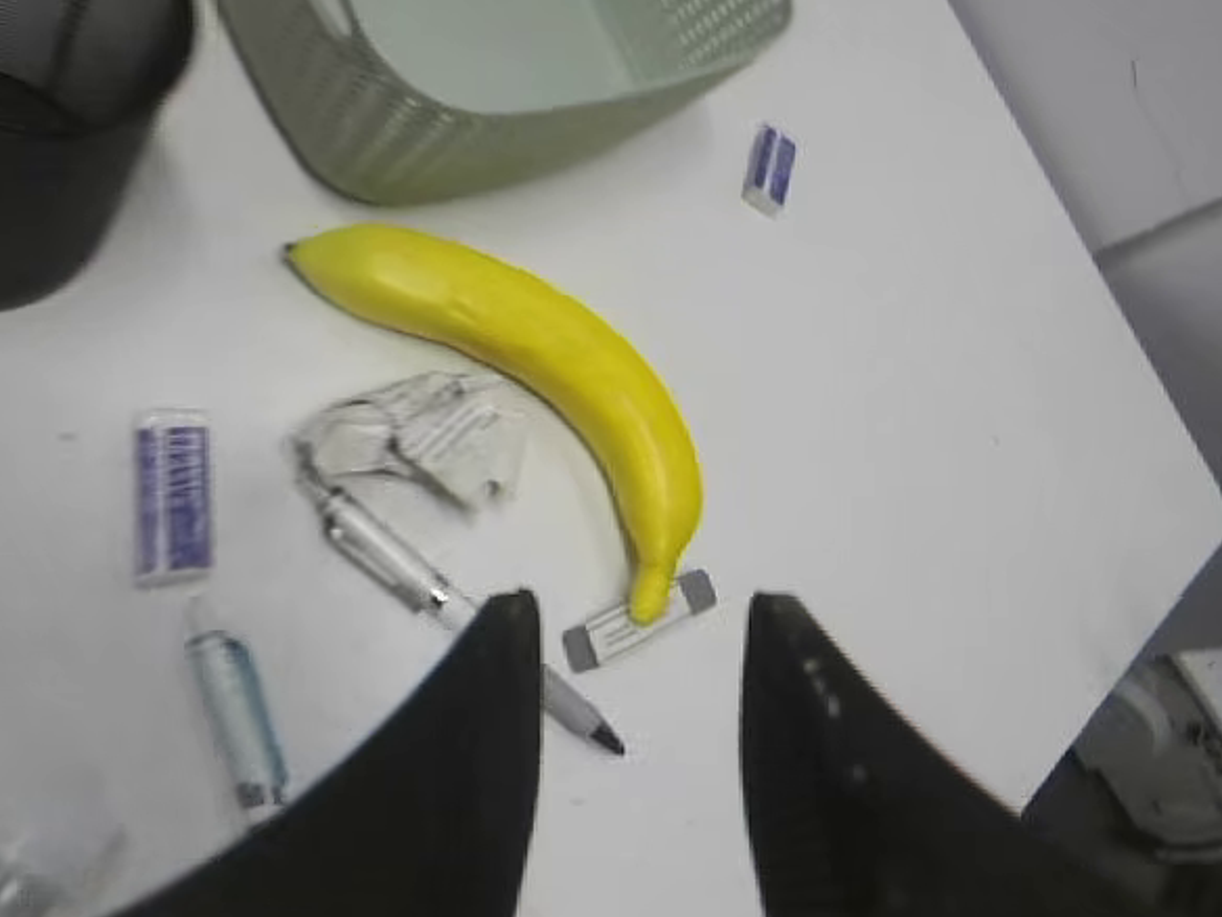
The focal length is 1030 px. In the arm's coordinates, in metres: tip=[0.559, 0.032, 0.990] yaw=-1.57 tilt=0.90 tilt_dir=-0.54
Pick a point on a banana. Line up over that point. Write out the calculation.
Banana: pixel (534, 344)
Going straight down, the gripper lands at: (205, 743)
Gap right in the image ≈ 0.089 m
Gap up in the image ≈ 0.138 m
Image right, in the arm's axes = (cos(yaw), sin(yaw)) = (cos(-1.57), sin(-1.57)) = (0.001, -1.000)
Image up, in the arm's axes = (-sin(yaw), cos(yaw)) = (1.000, 0.001)
Move = gap right * image right + gap up * image up = 0.089 * (0.001, -1.000) + 0.138 * (1.000, 0.001) = (0.138, -0.089) m
Goal = tip + move = (0.559, 0.032) + (0.138, -0.089) = (0.697, -0.057) m
Length of the move = sqrt(0.138^2 + (-0.089)^2) = 0.164 m
Lined up before moving (within 0.02 m)? 0.164 >= 0.02, so no
